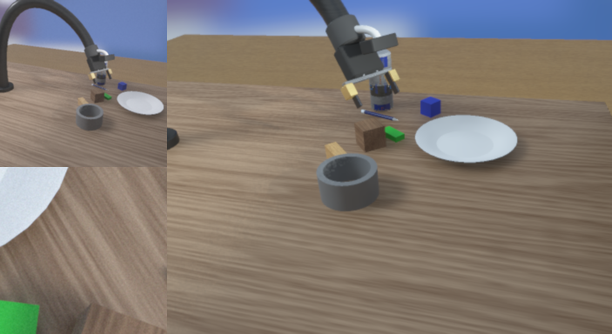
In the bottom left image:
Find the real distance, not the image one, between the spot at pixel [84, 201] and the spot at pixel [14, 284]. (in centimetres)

approximately 7.6 centimetres

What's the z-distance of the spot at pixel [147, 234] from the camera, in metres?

approximately 0.203 metres

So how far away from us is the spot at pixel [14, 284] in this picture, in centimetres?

approximately 17.6 centimetres

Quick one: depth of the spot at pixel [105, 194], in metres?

approximately 0.209 metres

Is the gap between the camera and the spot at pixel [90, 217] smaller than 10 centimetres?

no

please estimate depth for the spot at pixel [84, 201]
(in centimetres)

approximately 20.5 centimetres

